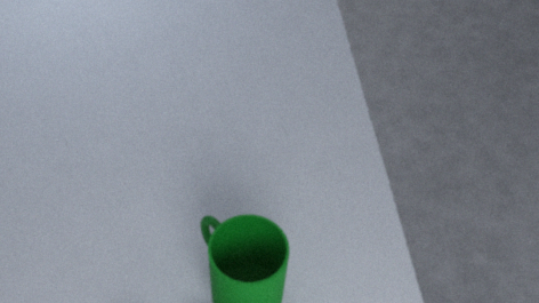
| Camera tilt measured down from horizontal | 50 degrees |
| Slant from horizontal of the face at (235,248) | 90 degrees |
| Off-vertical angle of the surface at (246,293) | 0 degrees |
